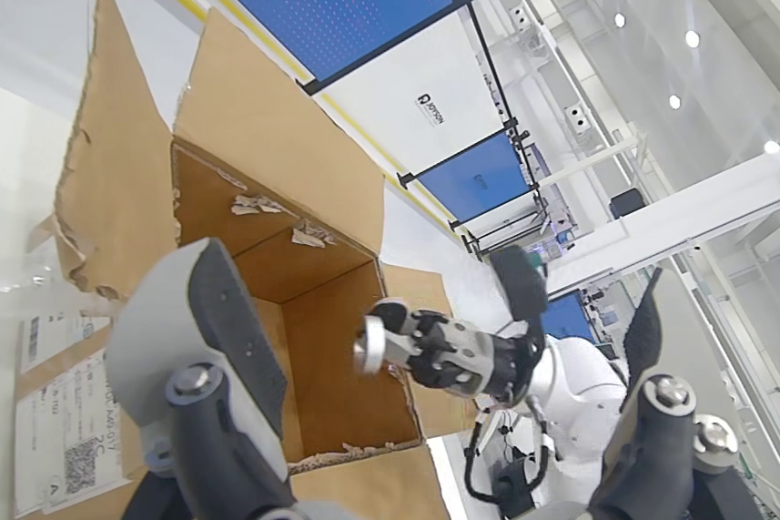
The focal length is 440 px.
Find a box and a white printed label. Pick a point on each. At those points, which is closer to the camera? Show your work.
Box: at (251, 168), depth: about 36.8 cm
White printed label: at (69, 458), depth: about 25.6 cm
Depths: 25.6 < 36.8
Answer: white printed label
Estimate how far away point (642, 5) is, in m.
7.318
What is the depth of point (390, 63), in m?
2.678
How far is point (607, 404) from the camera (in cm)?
40.2
